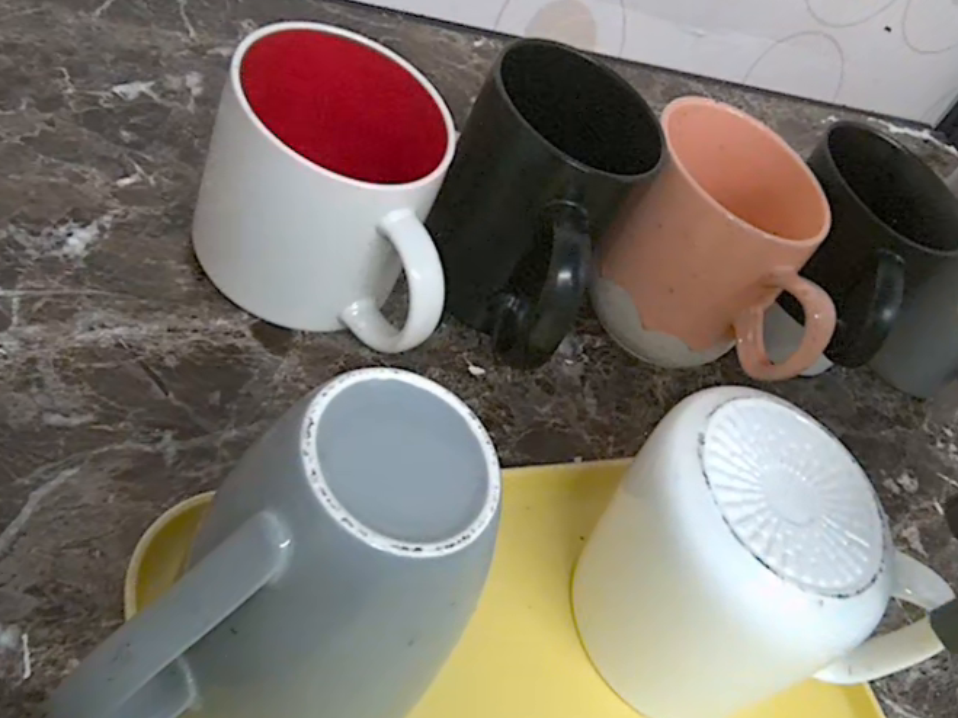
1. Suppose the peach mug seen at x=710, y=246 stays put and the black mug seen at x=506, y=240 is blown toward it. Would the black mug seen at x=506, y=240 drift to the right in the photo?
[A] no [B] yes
[B]
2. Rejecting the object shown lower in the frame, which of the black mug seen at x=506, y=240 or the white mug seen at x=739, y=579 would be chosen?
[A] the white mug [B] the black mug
[B]
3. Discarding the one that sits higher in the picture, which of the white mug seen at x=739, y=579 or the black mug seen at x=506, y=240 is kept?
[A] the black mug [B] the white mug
[B]
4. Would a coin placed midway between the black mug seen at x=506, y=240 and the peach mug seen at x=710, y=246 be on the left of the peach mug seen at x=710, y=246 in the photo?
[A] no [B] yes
[B]
